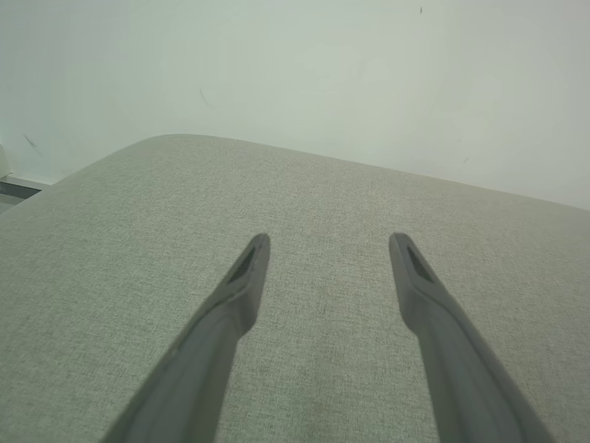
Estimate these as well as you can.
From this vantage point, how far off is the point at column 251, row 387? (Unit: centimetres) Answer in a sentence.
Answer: I'd say 17.8 centimetres.
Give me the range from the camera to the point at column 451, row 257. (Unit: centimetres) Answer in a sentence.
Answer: Its depth is about 27.5 centimetres.
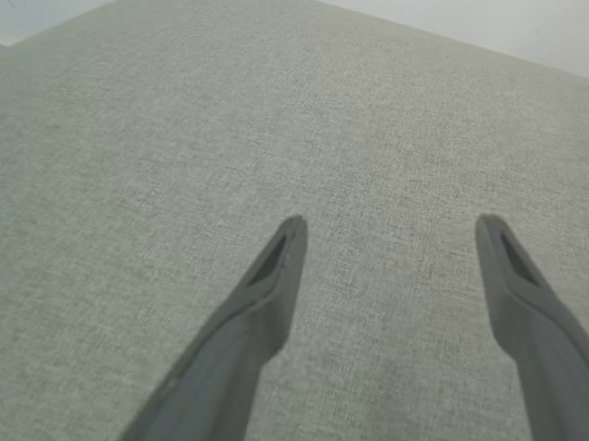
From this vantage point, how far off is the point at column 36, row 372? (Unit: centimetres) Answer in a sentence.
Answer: I'd say 16.5 centimetres.
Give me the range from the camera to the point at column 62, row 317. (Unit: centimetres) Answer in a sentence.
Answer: Its depth is about 17.8 centimetres.
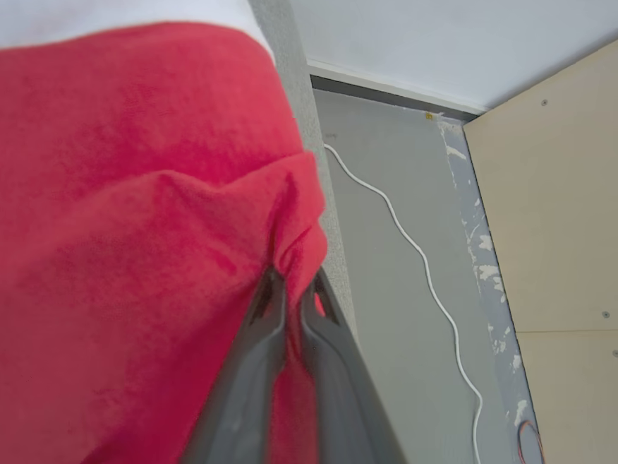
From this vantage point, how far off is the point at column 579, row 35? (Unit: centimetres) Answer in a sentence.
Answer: I'd say 68.2 centimetres.
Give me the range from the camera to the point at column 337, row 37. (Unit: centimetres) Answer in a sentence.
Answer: Its depth is about 60.5 centimetres.
